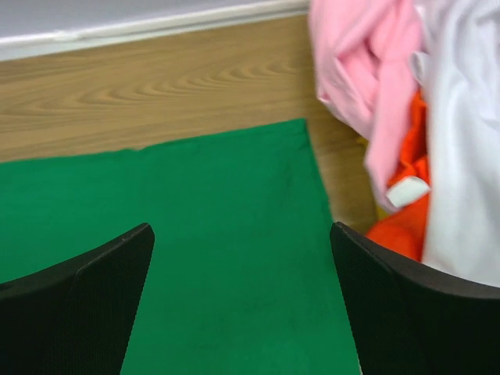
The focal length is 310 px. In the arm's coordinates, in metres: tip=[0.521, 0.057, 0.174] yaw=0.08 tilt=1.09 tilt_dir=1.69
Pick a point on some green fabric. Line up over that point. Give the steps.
Green fabric: at (242, 300)
Where the gripper would land: (256, 243)
Offset right in the image ≈ -0.014 m
Offset up in the image ≈ -0.052 m
Image right, in the arm's axes = (cos(yaw), sin(yaw)) = (cos(0.08), sin(0.08)) = (0.997, 0.080)
Image up, in the arm's axes = (-sin(yaw), cos(yaw)) = (-0.080, 0.997)
Move = offset right · image right + offset up · image up = -0.014 · (0.997, 0.080) + (-0.052) · (-0.080, 0.997) = (-0.010, -0.053) m
New position = tip + move = (0.521, 0.057) + (-0.010, -0.053) = (0.511, 0.004) m
Length of the move = √((-0.010)² + (-0.053)²) = 0.054 m
Lined up already (within 0.02 m)? 0.054 ≥ 0.02, so no
